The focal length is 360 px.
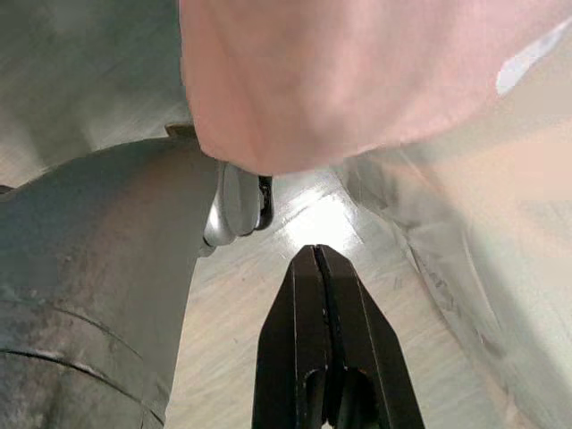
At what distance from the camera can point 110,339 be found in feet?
0.330

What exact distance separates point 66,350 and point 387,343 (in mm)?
80

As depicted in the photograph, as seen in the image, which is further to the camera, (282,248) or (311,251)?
(282,248)

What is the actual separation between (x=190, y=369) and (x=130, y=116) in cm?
47.6

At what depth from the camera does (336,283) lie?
0.085 metres

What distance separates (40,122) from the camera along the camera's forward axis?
0.576 metres

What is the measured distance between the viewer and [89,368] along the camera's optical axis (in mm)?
94

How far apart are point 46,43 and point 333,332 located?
65.7 centimetres

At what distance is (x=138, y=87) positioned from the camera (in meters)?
0.562

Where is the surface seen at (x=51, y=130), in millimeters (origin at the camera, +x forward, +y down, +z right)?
(580, -122, -374)

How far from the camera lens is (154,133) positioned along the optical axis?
1.902ft

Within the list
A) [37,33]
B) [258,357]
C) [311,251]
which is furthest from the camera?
[37,33]

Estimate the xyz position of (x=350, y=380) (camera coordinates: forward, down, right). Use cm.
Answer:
(6.7, 3.2, 1.2)

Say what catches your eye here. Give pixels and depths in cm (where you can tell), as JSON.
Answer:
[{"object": "pale wood-grain floor", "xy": [232, 326], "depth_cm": 67.6}, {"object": "pale draped sheet", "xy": [483, 269]}, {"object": "pink fabric", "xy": [357, 80]}]

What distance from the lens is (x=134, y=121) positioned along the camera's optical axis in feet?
1.892

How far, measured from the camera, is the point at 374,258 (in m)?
0.659

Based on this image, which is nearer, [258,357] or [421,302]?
[258,357]

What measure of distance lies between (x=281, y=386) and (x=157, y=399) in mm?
64
